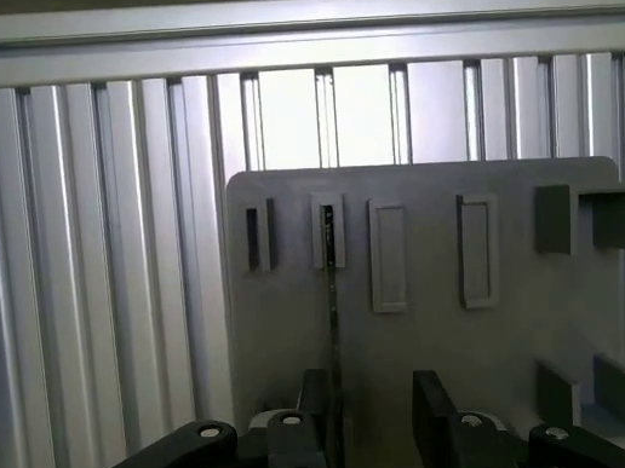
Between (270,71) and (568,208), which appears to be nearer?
(568,208)

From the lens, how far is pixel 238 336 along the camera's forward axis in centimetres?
25.5

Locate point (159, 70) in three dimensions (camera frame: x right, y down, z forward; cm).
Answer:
(-8.1, -8.7, 25.6)

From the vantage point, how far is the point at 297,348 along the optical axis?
254mm

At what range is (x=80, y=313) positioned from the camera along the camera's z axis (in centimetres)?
26.4

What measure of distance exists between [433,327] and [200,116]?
0.167 meters

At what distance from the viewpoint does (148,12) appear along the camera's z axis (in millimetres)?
253

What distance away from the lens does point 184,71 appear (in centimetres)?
25.6

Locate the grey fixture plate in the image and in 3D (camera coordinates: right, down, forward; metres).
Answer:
(505, 342), at (0.104, 0.058, 0.250)

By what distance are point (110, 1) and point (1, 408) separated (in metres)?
1.109

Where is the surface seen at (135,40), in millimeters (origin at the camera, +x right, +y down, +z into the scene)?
(-95, -104, 259)

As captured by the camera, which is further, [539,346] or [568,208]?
[539,346]

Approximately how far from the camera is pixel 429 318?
0.250 metres

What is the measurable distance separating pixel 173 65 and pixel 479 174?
171mm

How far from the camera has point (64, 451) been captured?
0.268m

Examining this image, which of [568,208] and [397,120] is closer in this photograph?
[568,208]

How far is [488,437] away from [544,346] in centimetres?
17.9

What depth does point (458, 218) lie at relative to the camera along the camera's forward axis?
0.244 m
